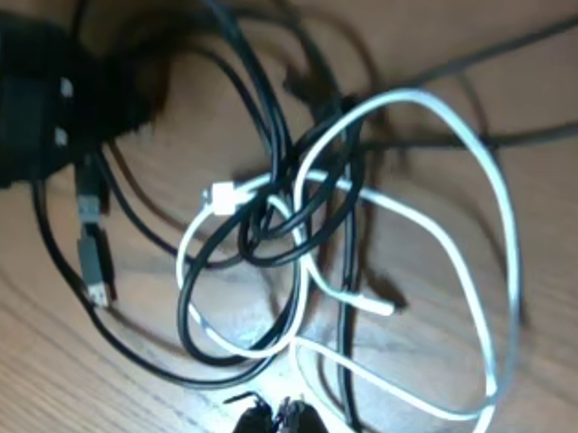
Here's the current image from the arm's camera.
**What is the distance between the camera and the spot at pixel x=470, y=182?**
11 in

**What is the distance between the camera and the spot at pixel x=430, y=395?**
11 in

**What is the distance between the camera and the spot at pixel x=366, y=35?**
11 in

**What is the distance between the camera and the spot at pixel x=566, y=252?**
10 in

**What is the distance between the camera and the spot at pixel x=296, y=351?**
12 in

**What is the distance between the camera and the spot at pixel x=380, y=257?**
11 in

